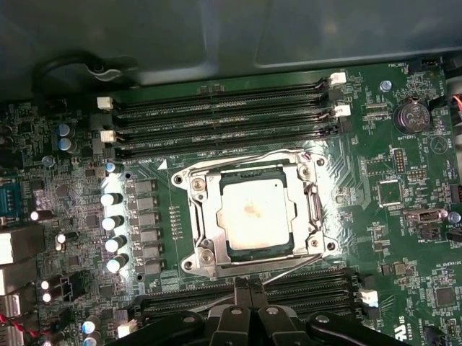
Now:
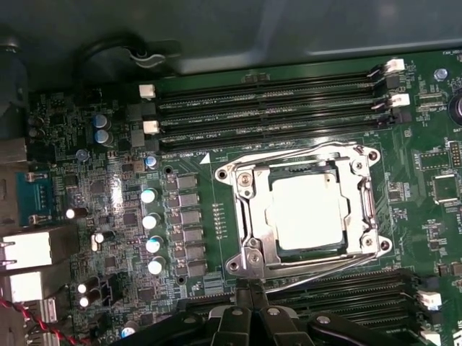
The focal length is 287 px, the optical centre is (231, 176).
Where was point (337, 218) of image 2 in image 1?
[284, 221]
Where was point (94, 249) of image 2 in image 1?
[58, 249]
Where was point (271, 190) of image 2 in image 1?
[222, 194]
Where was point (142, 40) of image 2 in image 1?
[96, 57]
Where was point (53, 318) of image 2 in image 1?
[17, 313]
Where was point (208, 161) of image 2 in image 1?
[165, 167]
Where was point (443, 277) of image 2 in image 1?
[386, 275]
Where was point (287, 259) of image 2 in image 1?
[238, 258]
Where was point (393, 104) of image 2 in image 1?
[335, 115]
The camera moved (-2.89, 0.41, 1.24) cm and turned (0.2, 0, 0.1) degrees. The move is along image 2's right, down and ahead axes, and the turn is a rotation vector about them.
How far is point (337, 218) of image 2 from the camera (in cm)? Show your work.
In image 1: (284, 221)
Lens distortion: small
Corrected for the turn = (284, 221) rotated by (-0.2, 0, -0.1) degrees = (284, 222)
Disparity in x = 284 − 337 = -53 px
Pixels from centre = 284 − 231 = 53 px
Depth = (focal length × move right − pixels from centre × move ahead) / disparity = (287 × (-2.89) − 53 × 1.24) / (-53) = (-829.43 − 65.72) / (-53) = -895.15 / (-53) = 16.9 cm
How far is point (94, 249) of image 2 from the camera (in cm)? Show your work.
In image 1: (58, 249)
Lens distortion: small
Corrected for the turn = (58, 249) rotated by (-0.2, 0, -0.1) degrees = (58, 250)
Disparity in x = 58 − 94 = -36 px
Pixels from centre = 58 − 231 = -173 px
Depth = (focal length × move right − pixels from centre × move ahead) / disparity = (287 × (-2.89) − (-173) × 1.24) / (-36) = (-829.43 − (-214.52)) / (-36) = -614.91 / (-36) = 17.1 cm
